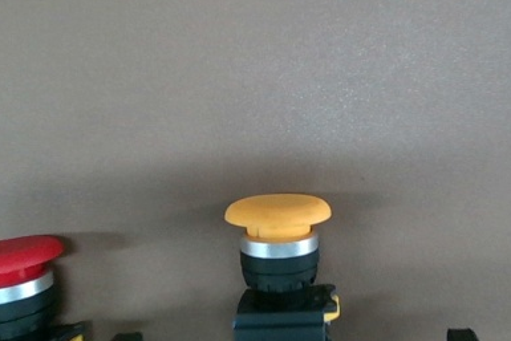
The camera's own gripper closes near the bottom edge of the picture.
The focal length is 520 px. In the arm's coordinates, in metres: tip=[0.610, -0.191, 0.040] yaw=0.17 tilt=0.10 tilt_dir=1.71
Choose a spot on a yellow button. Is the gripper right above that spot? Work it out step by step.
Yellow button: at (278, 216)
Going straight down, the gripper lands at: (299, 312)
Gap right in the picture ≈ -0.008 m
Gap up in the picture ≈ 0.037 m
Picture right, in the arm's axes = (cos(yaw), sin(yaw)) = (cos(0.17), sin(0.17)) = (0.986, 0.169)
Picture up, in the arm's axes = (-sin(yaw), cos(yaw)) = (-0.169, 0.986)
Move = gap right × picture right + gap up × picture up = -0.008 × (0.986, 0.169) + 0.037 × (-0.169, 0.986) = (-0.014, 0.035) m
New position = tip + move = (0.610, -0.191) + (-0.014, 0.035) = (0.596, -0.156) m
Length of the move = √((-0.014)² + 0.035²) = 0.038 m
Lined up (within 0.02 m)? 0.038 ≥ 0.02, so no
